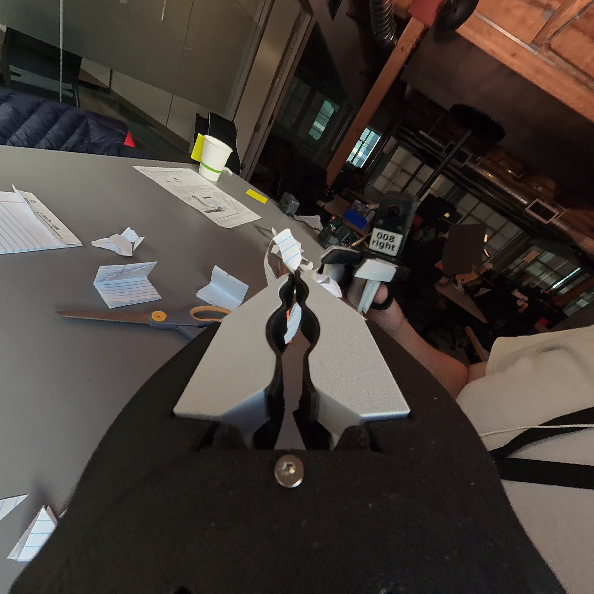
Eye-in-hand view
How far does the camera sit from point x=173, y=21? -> about 195 centimetres
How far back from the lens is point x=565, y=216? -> about 483 centimetres
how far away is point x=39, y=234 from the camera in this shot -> about 33 centimetres
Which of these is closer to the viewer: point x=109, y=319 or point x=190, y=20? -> point x=109, y=319
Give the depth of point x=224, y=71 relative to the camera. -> about 265 centimetres
